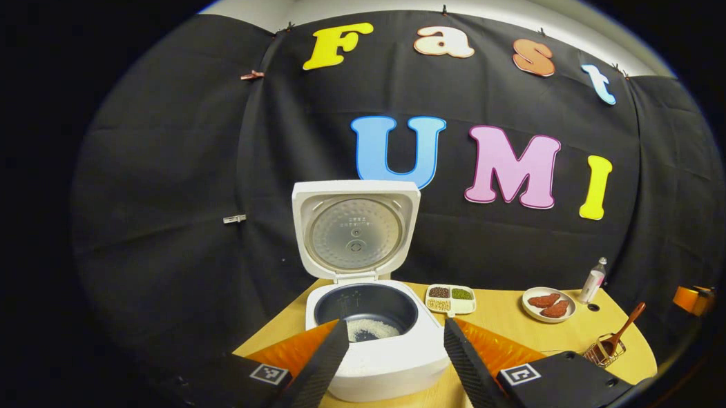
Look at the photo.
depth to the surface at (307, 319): 34 centimeters
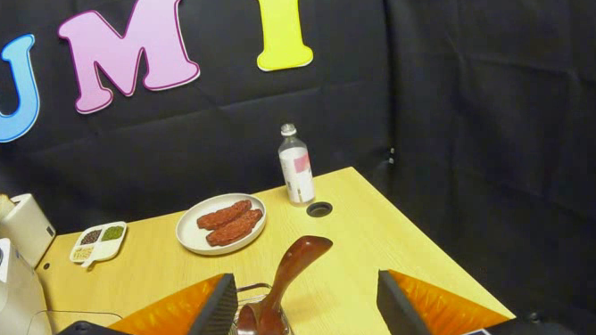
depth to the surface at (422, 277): 36 centimeters
